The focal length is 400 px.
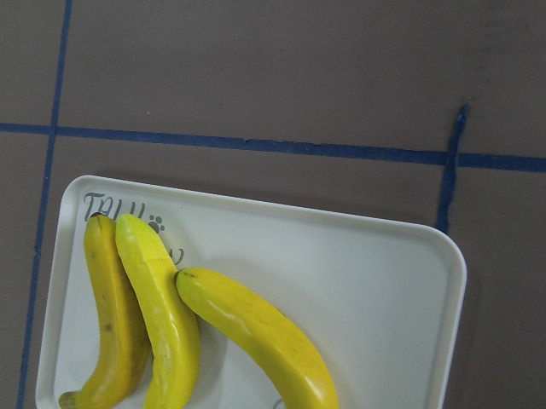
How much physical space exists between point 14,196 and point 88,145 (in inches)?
4.87

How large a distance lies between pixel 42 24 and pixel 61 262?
10.65 inches

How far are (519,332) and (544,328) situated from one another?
16mm

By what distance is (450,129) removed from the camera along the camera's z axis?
285 millimetres

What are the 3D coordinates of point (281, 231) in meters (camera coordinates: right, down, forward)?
(0.006, 0.020, 0.330)

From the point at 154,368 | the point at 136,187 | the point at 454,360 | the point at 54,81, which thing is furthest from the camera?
the point at 54,81

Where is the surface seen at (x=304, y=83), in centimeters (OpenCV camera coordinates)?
(2.6, -10.2, 32.7)

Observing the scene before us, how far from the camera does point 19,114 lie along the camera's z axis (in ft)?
1.500

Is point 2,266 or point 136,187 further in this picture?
point 2,266

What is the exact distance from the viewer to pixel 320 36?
1.060ft

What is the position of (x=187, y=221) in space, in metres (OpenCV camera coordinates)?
(-0.080, 0.014, 0.367)

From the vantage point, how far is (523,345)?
265 mm

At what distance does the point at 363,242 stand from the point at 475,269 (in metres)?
0.079

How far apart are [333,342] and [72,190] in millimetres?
298

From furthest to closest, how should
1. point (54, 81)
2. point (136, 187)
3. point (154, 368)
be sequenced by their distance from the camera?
point (54, 81) → point (136, 187) → point (154, 368)

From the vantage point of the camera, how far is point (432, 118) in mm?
289

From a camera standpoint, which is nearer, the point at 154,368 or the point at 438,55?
the point at 438,55

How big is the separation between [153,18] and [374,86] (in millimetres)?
230

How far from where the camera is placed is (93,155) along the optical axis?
1.355 feet

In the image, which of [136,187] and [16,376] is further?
[16,376]

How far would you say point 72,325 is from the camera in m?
0.415

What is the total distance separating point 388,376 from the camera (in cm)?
29.5

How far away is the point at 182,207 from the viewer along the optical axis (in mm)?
368
